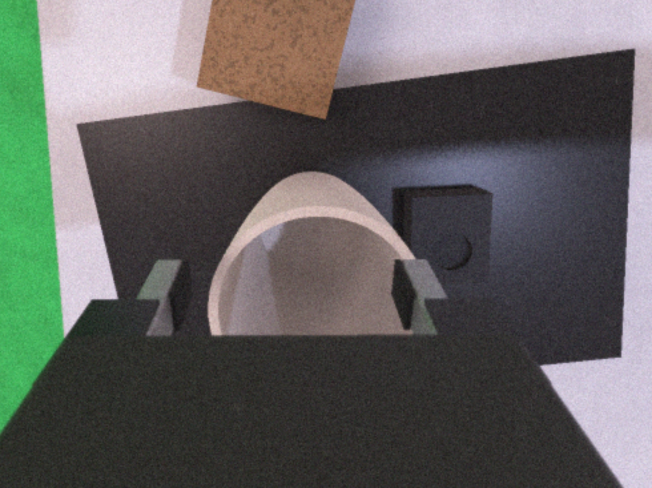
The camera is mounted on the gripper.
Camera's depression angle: 73°
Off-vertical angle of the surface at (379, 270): 3°
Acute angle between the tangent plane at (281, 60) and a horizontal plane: 0°
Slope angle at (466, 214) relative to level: 0°
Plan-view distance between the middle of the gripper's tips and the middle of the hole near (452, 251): 11cm
